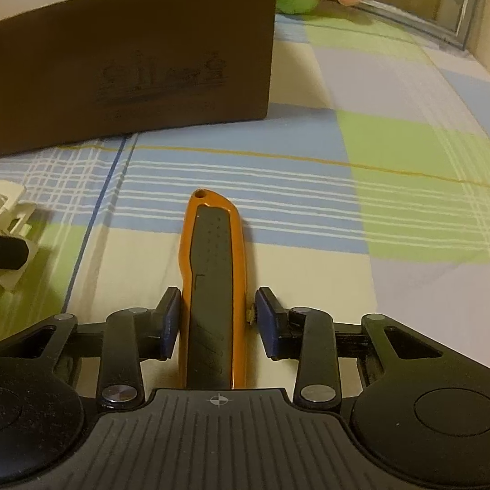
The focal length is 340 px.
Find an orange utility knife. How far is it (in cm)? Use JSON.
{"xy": [213, 349], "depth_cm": 12.3}
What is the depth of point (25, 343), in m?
0.073
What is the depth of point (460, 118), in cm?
27.6
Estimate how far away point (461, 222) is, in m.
0.198
